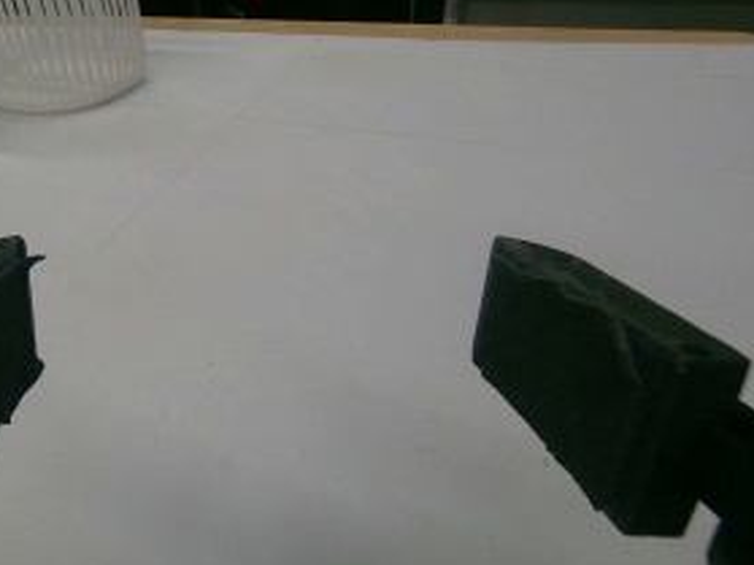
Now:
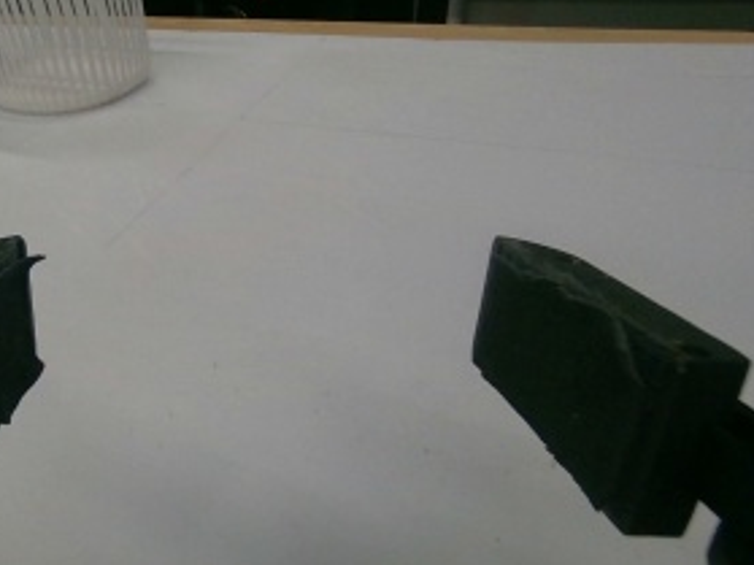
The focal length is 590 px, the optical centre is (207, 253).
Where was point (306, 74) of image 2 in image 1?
[302, 74]
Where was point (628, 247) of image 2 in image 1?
[620, 246]
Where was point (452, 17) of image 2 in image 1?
[449, 17]
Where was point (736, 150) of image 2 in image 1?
[728, 150]
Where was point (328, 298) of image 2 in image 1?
[322, 298]
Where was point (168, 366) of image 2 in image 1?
[163, 365]
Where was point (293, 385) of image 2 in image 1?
[286, 384]
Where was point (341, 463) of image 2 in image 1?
[334, 462]
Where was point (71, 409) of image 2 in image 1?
[65, 408]
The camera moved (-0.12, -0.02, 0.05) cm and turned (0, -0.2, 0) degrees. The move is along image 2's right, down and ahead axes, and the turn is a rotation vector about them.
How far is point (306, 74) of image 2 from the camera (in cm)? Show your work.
Match in image 1: (302, 74)
Lens distortion: small
Corrected for the turn = (302, 74) rotated by (0, 0.2, 0) degrees = (304, 74)
Parallax in x = 304 − 306 = -2 px, too small to triangulate
Depth by eye ≈ 38.5 cm
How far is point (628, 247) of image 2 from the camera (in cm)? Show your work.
Match in image 1: (620, 246)
Lens distortion: small
Corrected for the turn = (620, 246) rotated by (0, 0.2, 0) degrees = (623, 246)
Parallax in x = 623 − 628 = -5 px, too small to triangulate
Depth by eye ≈ 21.4 cm
